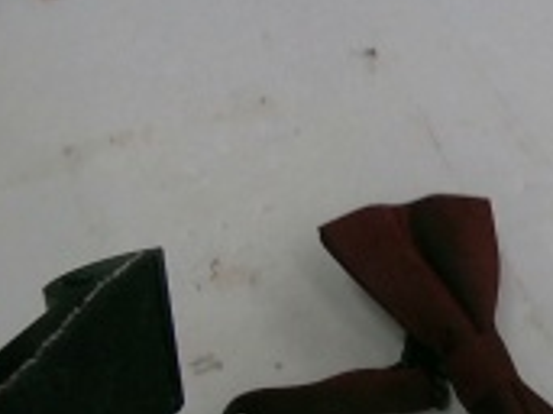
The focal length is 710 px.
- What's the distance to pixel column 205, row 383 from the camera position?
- 208 millimeters
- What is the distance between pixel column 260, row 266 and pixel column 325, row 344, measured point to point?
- 35 millimeters
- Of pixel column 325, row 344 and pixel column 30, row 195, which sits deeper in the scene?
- Pixel column 30, row 195
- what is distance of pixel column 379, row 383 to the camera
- 192 millimeters
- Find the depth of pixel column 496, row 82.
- 275 millimeters
